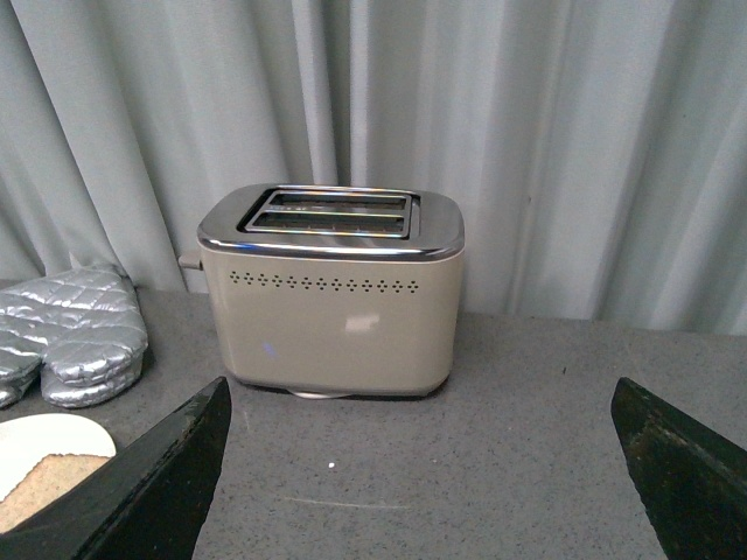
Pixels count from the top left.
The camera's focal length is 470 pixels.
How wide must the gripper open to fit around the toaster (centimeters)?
23.6
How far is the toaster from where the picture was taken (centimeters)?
41.0
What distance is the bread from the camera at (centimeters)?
40.5
